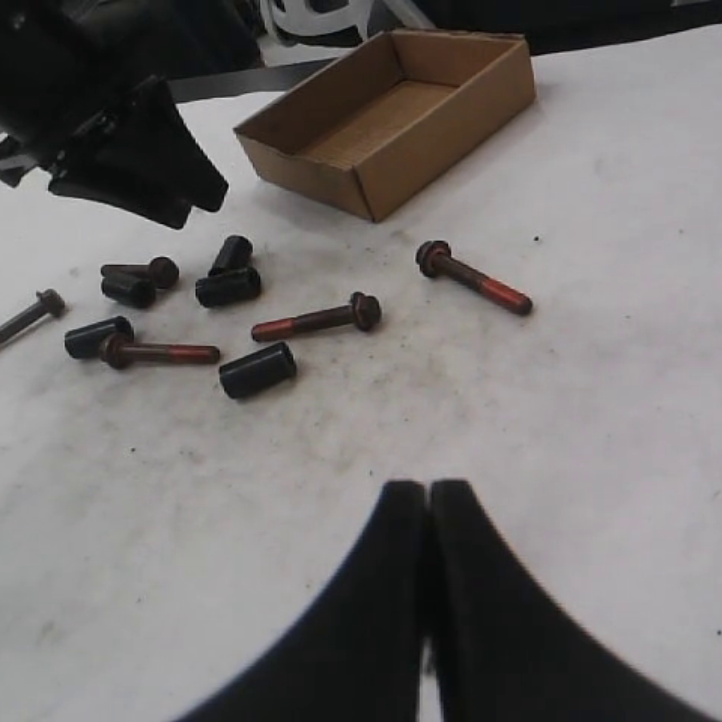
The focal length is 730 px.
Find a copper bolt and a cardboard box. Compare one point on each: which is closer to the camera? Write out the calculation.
Copper bolt: pixel (361, 312), depth ~ 36.5 cm
Cardboard box: pixel (391, 113), depth ~ 55.3 cm
Comparison: 36.5 < 55.3
Closer to the camera: copper bolt
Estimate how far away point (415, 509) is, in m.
0.103
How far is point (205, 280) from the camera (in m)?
0.425
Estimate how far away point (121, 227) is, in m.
0.534
